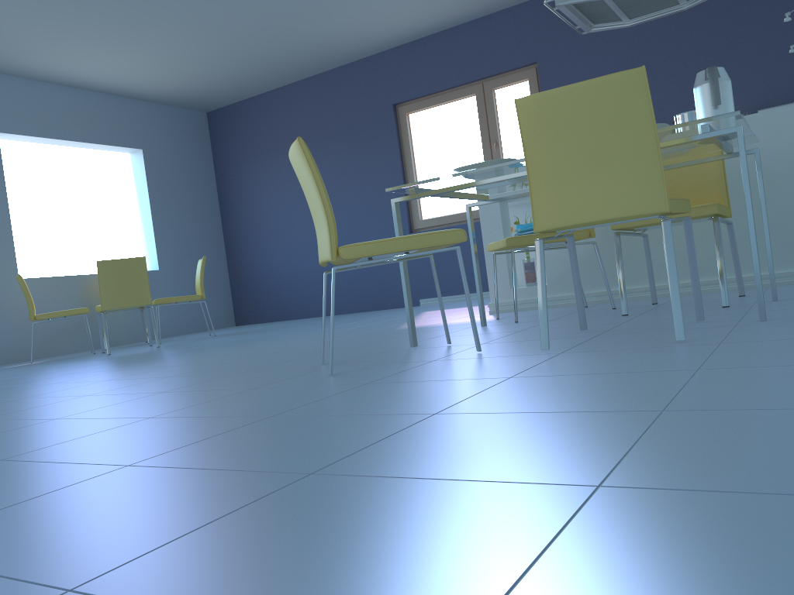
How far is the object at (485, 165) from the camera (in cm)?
243.3
